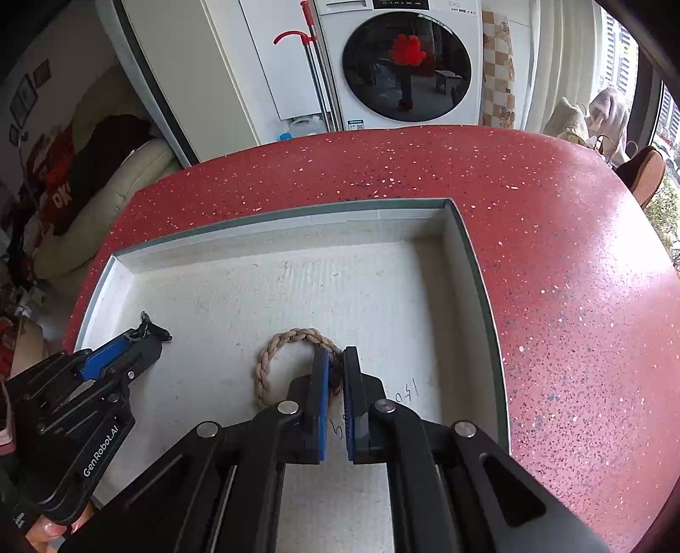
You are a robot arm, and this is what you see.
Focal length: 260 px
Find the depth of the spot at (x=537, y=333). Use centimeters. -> 11.8
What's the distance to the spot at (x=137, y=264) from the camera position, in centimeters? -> 19.7
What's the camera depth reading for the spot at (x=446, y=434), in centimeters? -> 6.3
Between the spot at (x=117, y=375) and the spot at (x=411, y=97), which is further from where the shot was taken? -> spot at (x=411, y=97)
